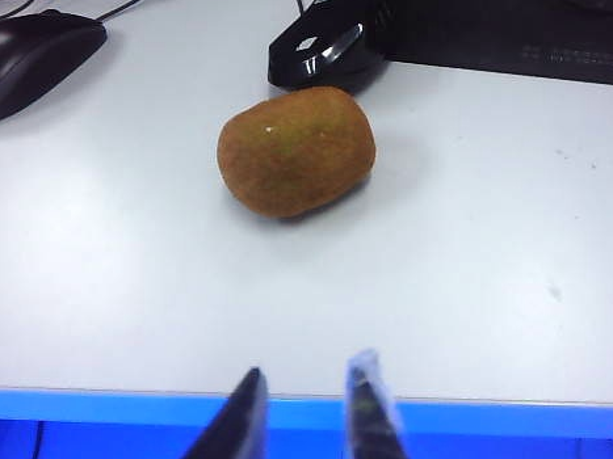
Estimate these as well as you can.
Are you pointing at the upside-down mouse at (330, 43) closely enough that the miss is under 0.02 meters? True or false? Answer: false
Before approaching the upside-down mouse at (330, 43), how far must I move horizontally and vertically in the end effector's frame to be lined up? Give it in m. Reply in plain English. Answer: Go 0.013 meters to the left and 0.038 meters down.
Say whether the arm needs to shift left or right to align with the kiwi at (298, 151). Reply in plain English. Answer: I'd say left.
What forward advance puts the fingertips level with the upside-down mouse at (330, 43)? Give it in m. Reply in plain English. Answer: Roughly 0.235 meters.
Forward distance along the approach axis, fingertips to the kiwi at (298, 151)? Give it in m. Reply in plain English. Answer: 0.153 meters from the fingertips.
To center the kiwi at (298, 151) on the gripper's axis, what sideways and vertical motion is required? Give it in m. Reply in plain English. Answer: In the gripper frame, pointing the fingers straight at the kiwi at (298, 151) calls for a shift of 0.021 meters to the left and 0.053 meters down.
